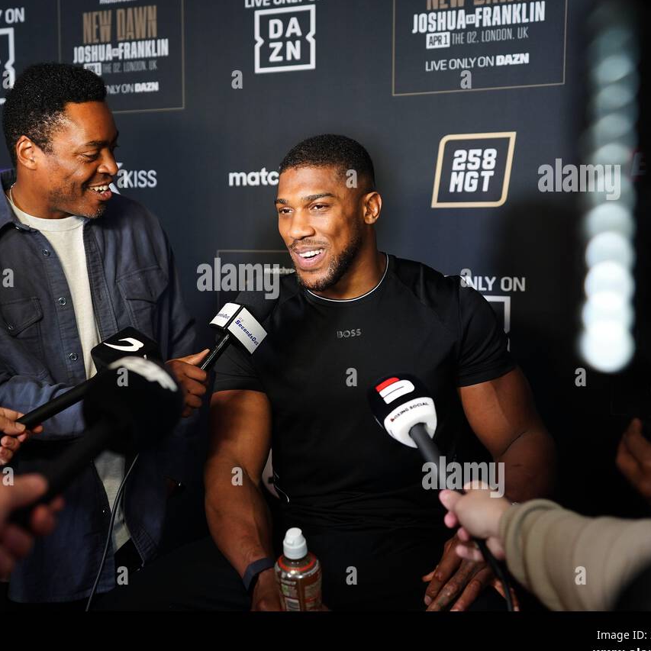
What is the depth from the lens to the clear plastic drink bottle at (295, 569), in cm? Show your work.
Edges: (294, 527), (298, 612)
Actual size across the view ≈ 14.0 cm
Size in pixels = √((298 − 294)² + (612 − 527)²) = 85 px
Focal length ≈ 720 px
Depth = focal length × actual size / size in pixels = 720 × 14.0 / 85 = 118.6 cm
